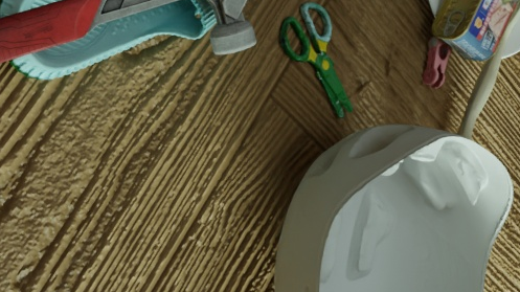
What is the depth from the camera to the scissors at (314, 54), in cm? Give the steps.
Edge pixels: (310, 1), (338, 118)
True size across the line of sight ~ 12.1 cm
Size in pixels = sqrt((338 - 310)**2 + (118 - 1)**2) = 120 px
Focal length ~ 960 px
Depth = focal length * true size / size in pixels = 960 * 12.1 / 120 = 96.8 cm
